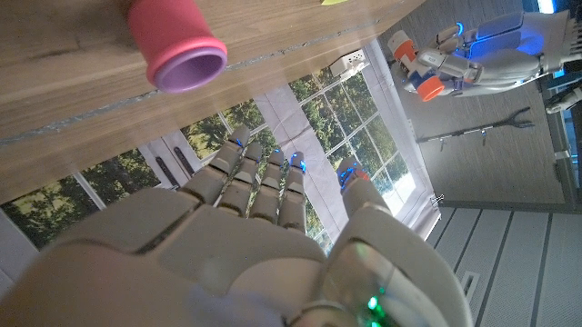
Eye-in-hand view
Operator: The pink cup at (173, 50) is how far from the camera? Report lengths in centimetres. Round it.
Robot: 15
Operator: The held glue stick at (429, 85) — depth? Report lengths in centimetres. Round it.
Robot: 27
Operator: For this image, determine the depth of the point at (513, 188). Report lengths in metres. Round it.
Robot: 1.46
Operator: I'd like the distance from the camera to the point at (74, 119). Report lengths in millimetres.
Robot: 246
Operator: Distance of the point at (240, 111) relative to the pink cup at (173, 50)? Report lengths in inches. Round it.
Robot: 19
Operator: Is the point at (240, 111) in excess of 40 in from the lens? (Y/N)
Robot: N
